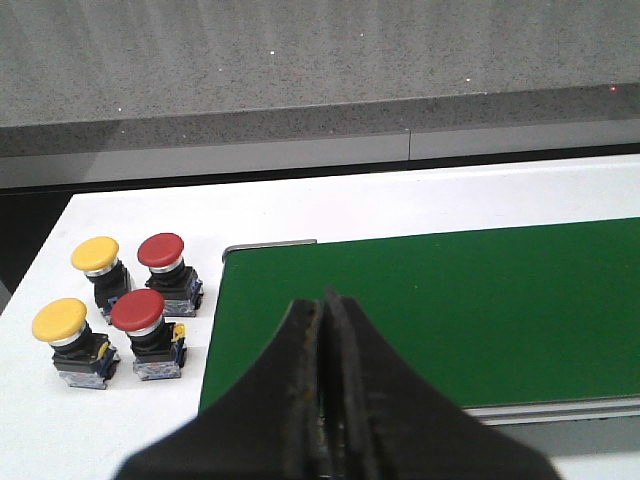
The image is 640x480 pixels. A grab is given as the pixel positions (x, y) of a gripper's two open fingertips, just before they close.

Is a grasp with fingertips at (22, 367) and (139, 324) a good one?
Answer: No

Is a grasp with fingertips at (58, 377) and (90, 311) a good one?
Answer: Yes

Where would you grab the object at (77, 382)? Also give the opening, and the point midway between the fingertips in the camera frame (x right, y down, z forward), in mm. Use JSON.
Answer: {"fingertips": [[35, 367], [112, 319]], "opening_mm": 60, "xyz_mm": [-187, 95, 377]}

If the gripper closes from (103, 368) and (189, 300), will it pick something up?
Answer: Yes

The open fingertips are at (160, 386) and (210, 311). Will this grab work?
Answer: No

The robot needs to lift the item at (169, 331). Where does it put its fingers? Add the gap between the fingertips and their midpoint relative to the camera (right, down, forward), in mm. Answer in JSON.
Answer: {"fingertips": [[110, 353], [185, 313]], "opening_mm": 60, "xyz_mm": [-132, 88, 379]}

